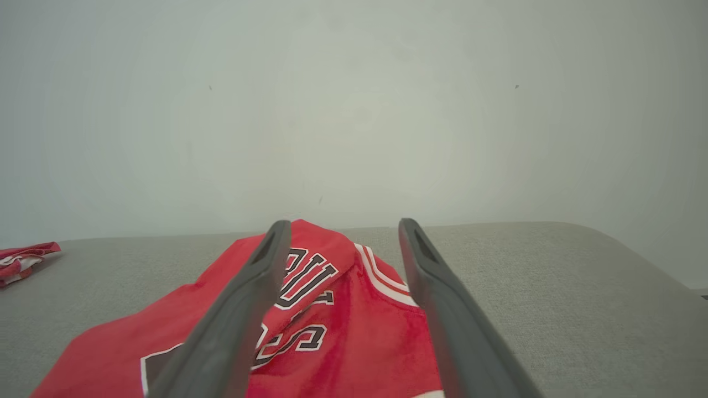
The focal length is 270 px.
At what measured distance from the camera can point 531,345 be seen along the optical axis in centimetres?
22.4

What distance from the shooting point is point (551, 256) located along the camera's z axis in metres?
0.346

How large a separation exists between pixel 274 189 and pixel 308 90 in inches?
8.68

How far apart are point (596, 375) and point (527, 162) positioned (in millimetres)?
442

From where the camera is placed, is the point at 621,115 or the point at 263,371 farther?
the point at 621,115

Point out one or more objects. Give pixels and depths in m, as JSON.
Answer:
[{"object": "jersey", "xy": [343, 331], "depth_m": 0.226}, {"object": "cushion", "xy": [553, 276], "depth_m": 0.305}]

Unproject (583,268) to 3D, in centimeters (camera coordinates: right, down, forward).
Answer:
(27.7, 5.8, 31.6)

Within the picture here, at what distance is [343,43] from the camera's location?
1.582 feet

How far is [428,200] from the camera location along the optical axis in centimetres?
58.3

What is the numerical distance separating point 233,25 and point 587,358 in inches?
26.92

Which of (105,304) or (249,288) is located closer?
(249,288)

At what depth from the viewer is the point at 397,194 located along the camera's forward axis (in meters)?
0.585

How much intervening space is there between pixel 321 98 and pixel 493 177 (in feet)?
1.252

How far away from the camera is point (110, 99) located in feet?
1.819

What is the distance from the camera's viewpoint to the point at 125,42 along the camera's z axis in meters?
0.508

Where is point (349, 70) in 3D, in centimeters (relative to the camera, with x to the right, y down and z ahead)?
(-0.9, -28.1, 49.9)

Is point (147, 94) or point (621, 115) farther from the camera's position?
point (147, 94)

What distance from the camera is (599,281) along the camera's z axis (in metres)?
0.294
